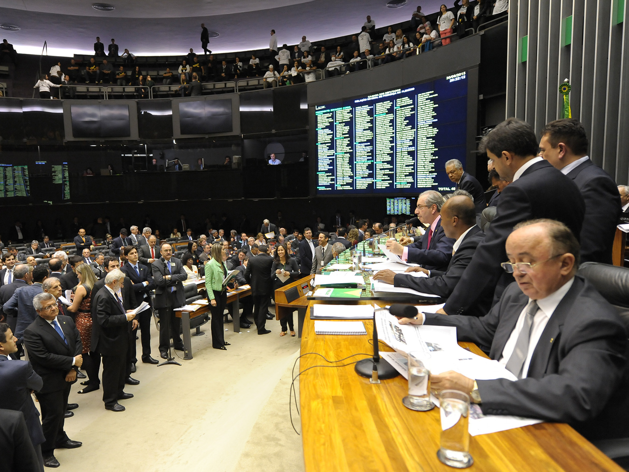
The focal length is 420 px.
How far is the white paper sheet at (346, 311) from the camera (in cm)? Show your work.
Opposite edges: (310, 311), (373, 311)
Physical span: about 34.6 cm
Span in the image = 373 - 310 = 63 px
Distance from the camera = focal length * physical span / span in the image = 420 * 34.6 / 63 = 230.7 cm
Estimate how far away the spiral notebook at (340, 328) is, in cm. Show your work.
Opposite edges: (314, 327), (365, 328)
Physical span: about 25.1 cm
Span in the image = sqrt((365 - 314)^2 + (328 - 327)^2) = 51 px
Distance from the camera = focal length * physical span / span in the image = 420 * 25.1 / 51 = 206.7 cm
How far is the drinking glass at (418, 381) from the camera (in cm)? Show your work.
Opposite edges: (415, 352), (415, 410)
Physical span: about 19.0 cm
Span in the image = 410 - 352 = 58 px
Distance from the camera = focal length * physical span / span in the image = 420 * 19.0 / 58 = 137.6 cm
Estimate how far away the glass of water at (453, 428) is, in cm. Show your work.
Opposite edges: (455, 390), (455, 467)
Physical span: about 20.2 cm
Span in the image = 467 - 390 = 77 px
Distance from the camera = focal length * physical span / span in the image = 420 * 20.2 / 77 = 110.2 cm
